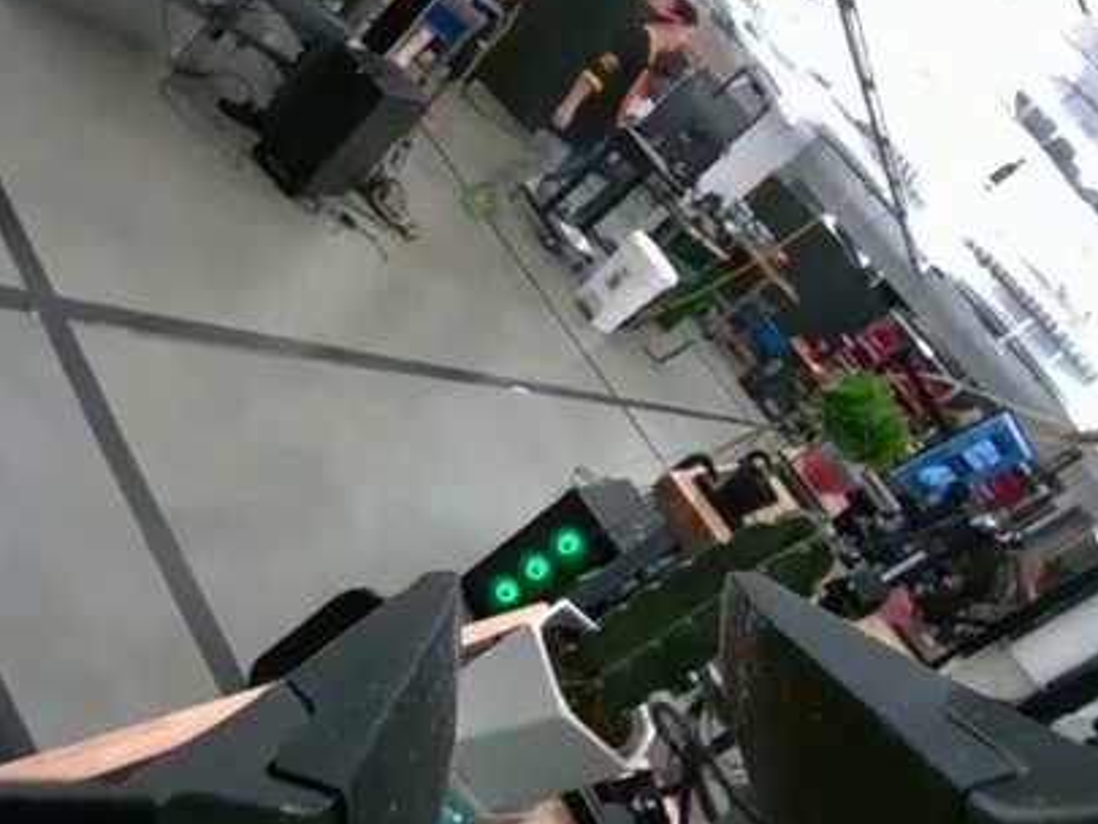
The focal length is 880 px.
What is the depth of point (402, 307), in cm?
372.7
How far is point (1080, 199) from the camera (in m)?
4.658
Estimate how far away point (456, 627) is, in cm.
9.5
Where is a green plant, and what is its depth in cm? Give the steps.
Position in the image: (858, 416)
Edge pixels: (823, 385), (908, 448)
Apparent size = sqrt((908 - 823)^2 + (448 - 385)^2) = 106 px
Physical size: about 22.2 cm
Depth = focal length * physical size / apparent size = 880 * 22.2 / 106 = 184.3 cm
